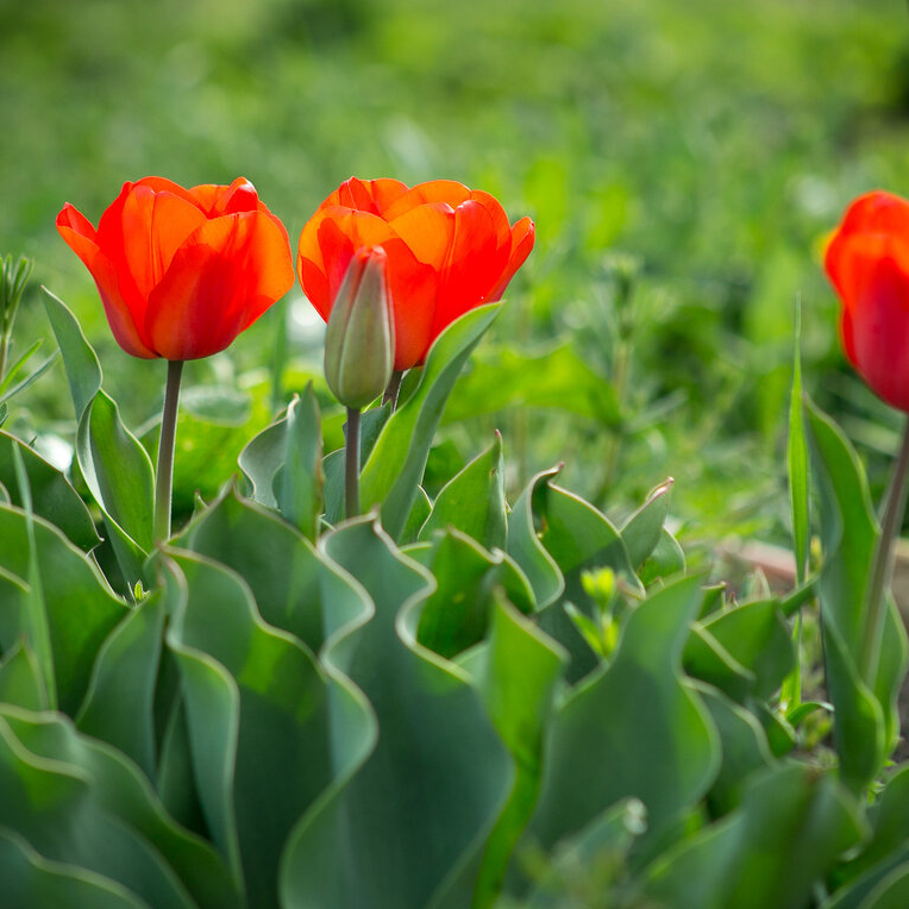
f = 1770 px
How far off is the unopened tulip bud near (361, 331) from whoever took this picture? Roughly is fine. 21 inches
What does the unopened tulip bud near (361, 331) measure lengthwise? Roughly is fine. 2 inches
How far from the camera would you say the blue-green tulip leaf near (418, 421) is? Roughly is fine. 22 inches
